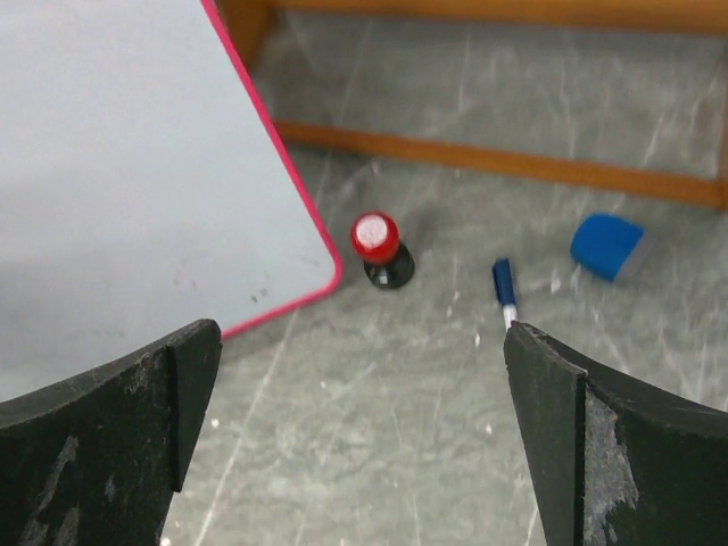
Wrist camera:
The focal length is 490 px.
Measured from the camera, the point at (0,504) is 66 mm away.
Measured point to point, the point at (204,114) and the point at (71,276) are 159 mm apart.
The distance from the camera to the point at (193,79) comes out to 321 mm.
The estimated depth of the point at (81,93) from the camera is 318 mm.
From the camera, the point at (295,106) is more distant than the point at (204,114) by 187 mm.
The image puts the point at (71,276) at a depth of 369 mm.
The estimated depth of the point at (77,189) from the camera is 345 mm.
